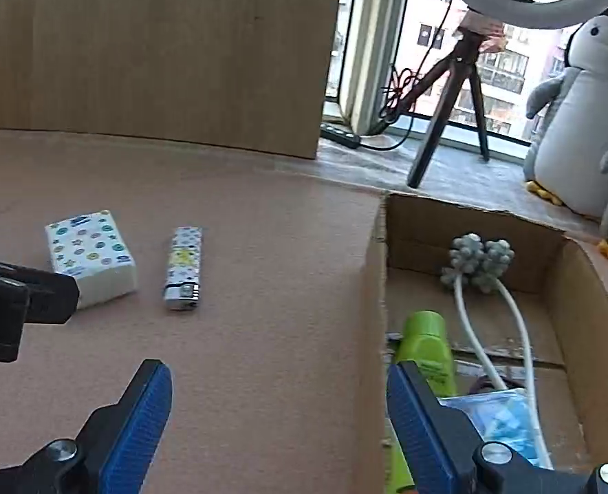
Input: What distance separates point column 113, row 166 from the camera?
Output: Approximately 41.2 centimeters.
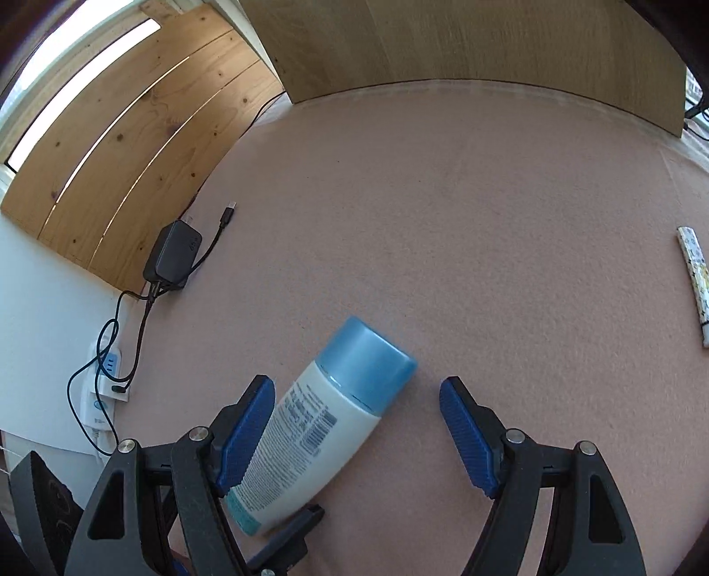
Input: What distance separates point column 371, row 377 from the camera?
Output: Approximately 10.6 centimeters.
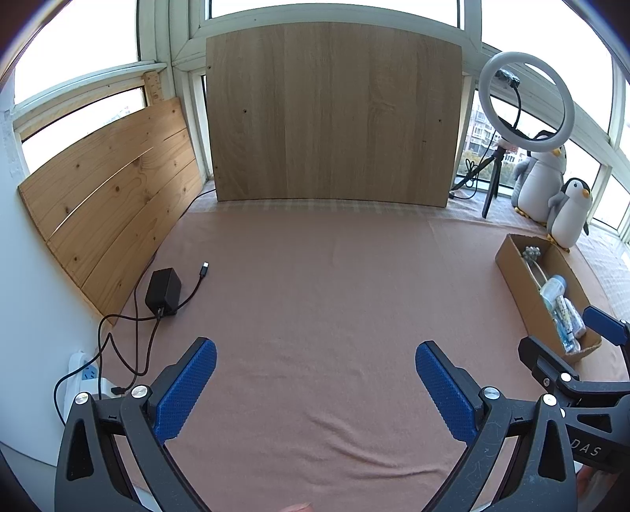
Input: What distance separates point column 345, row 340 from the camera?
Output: Approximately 29.5 centimeters.
